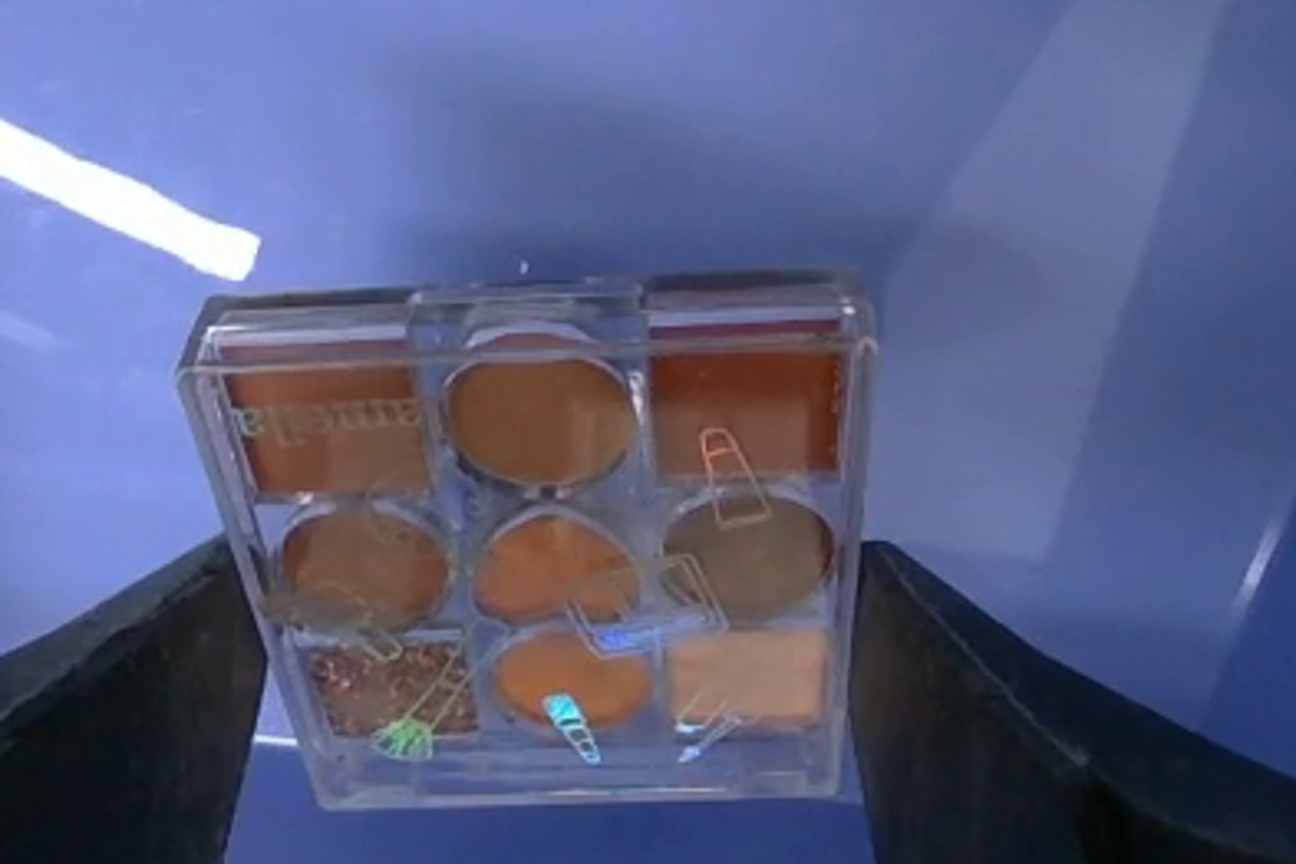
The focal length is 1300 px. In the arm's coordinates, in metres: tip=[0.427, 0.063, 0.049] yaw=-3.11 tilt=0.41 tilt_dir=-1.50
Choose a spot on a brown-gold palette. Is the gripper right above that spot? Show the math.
Brown-gold palette: pixel (542, 525)
Going straight down, the gripper lands at: (551, 569)
Error right in the picture: about 0.000 m
Error up in the picture: about 0.015 m
Picture right, in the arm's axes = (cos(yaw), sin(yaw)) = (cos(-3.11), sin(-3.11)) = (-1.000, -0.032)
Picture up, in the arm's axes = (-sin(yaw), cos(yaw)) = (0.032, -1.000)
Move = error right * picture right + error up * picture up = 0.000 * (-1.000, -0.032) + 0.015 * (0.032, -1.000) = (0.000, -0.015) m
Goal = tip + move = (0.427, 0.063) + (0.000, -0.015) = (0.427, 0.048) m
Length of the move = sqrt(0.000^2 + (-0.015)^2) = 0.015 m
Lined up (within 0.02 m)? 0.015 < 0.02, so yes
